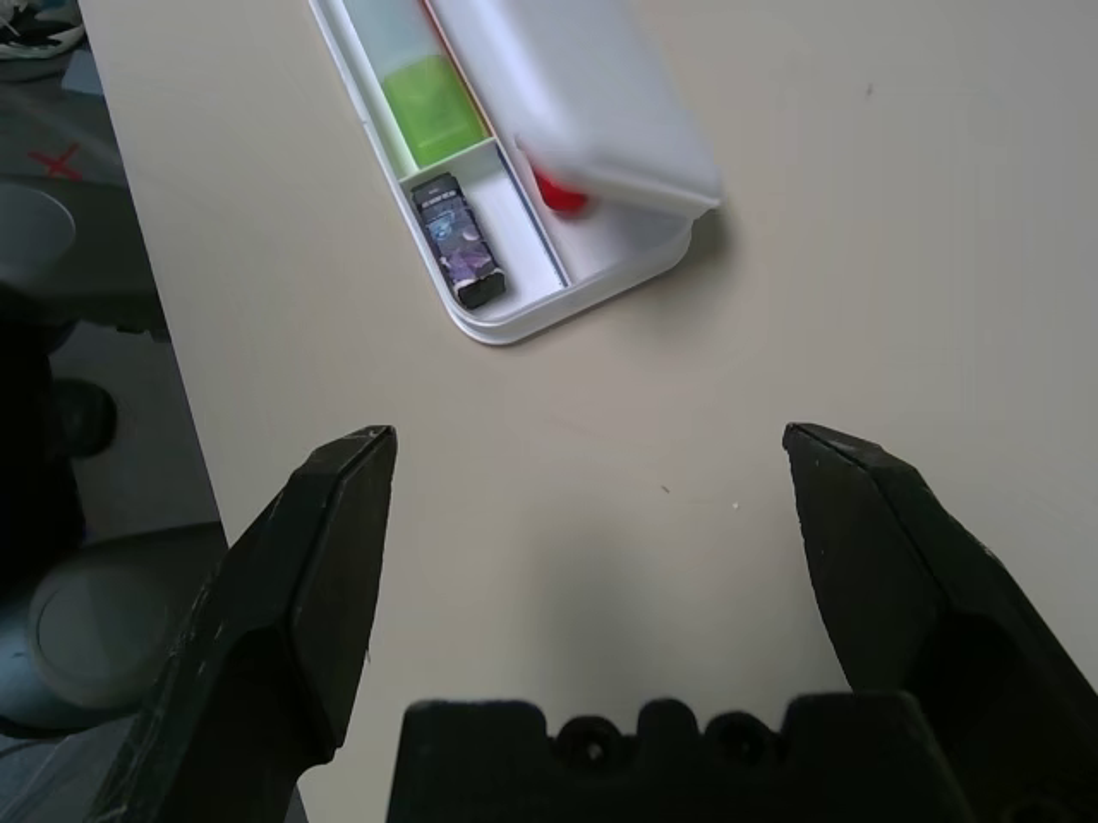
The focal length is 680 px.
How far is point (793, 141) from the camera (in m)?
0.221
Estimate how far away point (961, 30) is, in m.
0.223
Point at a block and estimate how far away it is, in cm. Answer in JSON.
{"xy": [457, 239], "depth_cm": 21.5}
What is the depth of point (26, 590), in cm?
32.9
